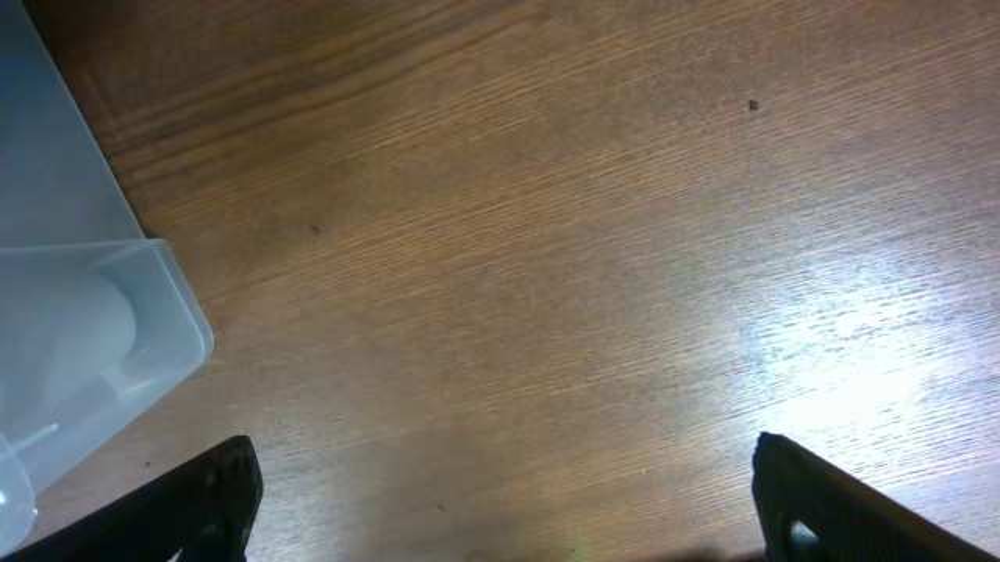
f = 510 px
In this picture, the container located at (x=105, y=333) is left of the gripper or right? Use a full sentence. For alignment with the container, the direction of travel is left.
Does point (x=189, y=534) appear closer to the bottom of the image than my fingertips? Yes.
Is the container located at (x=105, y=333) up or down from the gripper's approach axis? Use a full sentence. For pointing at the container located at (x=105, y=333), the required vertical shift in the tool frame is down.
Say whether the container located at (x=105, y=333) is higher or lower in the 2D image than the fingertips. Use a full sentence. In the 2D image, the container located at (x=105, y=333) appears higher than the fingertips.
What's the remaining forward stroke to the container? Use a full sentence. The approach-axis offset between the TCP and the container is 14.1 centimeters.
